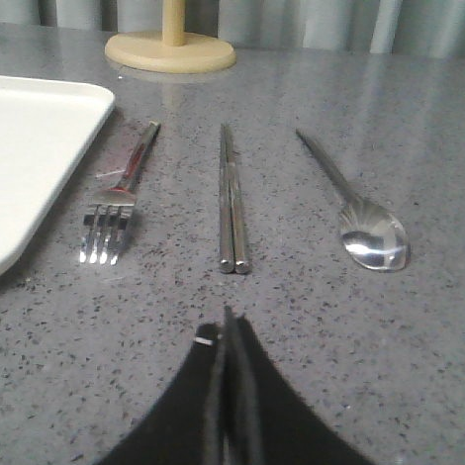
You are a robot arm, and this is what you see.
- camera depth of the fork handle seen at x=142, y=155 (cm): 33.2
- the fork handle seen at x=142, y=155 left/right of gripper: left
